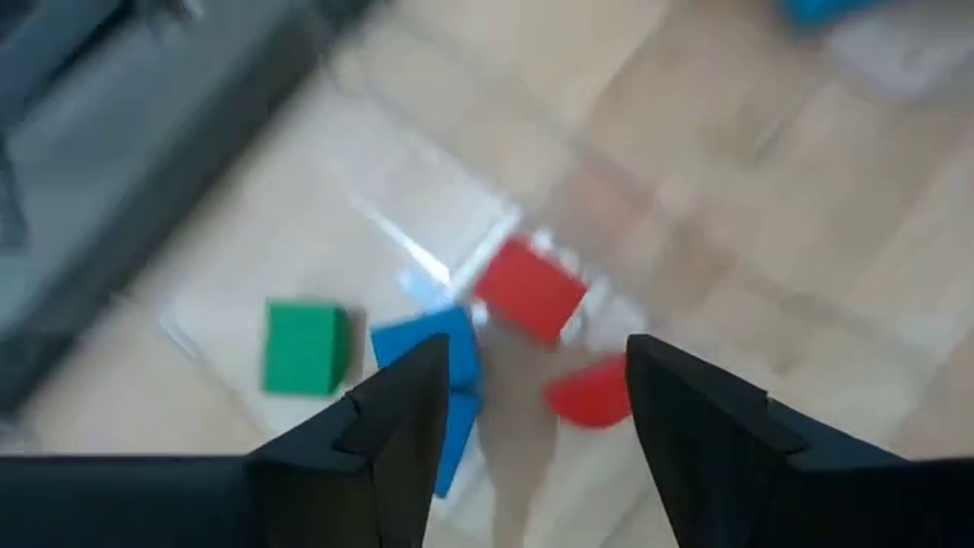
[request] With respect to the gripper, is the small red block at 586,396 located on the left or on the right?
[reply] right
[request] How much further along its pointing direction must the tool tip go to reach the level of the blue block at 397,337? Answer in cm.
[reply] 7.6 cm
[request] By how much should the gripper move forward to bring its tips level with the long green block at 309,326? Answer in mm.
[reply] 80 mm
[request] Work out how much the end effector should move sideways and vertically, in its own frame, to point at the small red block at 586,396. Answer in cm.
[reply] right 2.5 cm, down 4.6 cm
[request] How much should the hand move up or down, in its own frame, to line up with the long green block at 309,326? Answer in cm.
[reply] down 2.8 cm
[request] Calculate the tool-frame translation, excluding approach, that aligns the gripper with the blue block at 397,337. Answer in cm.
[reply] left 4.6 cm, down 3.1 cm
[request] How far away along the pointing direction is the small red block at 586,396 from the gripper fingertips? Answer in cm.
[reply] 5.9 cm
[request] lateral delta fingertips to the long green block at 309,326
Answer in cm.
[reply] left 8.2 cm
